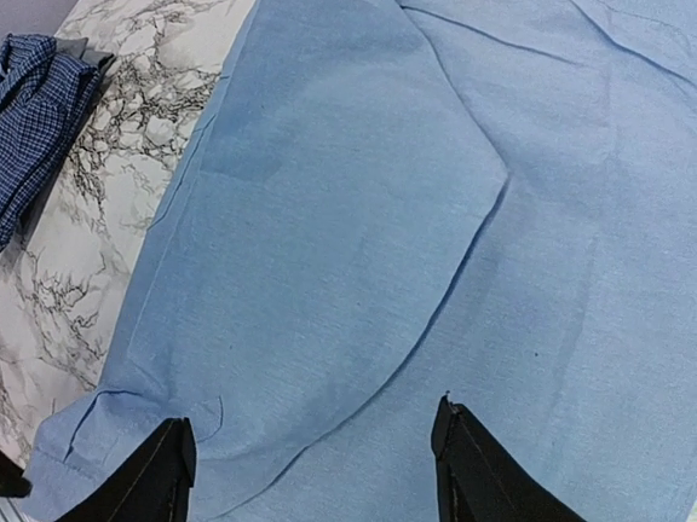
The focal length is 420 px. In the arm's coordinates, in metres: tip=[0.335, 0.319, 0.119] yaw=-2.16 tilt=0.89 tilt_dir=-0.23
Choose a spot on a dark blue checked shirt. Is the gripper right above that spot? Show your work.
Dark blue checked shirt: at (7, 137)
Spot straight below the gripper: (392, 408)
Error right in the picture ≈ -0.354 m
Error up in the picture ≈ 0.233 m
Picture right, in the arm's axes = (cos(yaw), sin(yaw)) = (cos(-2.16), sin(-2.16)) = (-0.556, -0.831)
Picture up, in the arm's axes = (-sin(yaw), cos(yaw)) = (0.831, -0.556)
Move = error right · picture right + error up · picture up = -0.354 · (-0.556, -0.831) + 0.233 · (0.831, -0.556) = (0.390, 0.165) m
Goal = tip + move = (0.335, 0.319) + (0.390, 0.165) = (0.725, 0.484) m
Distance to move = √(0.390² + 0.165²) = 0.423 m
Lined up (within 0.02 m)? 0.423 ≥ 0.02, so no
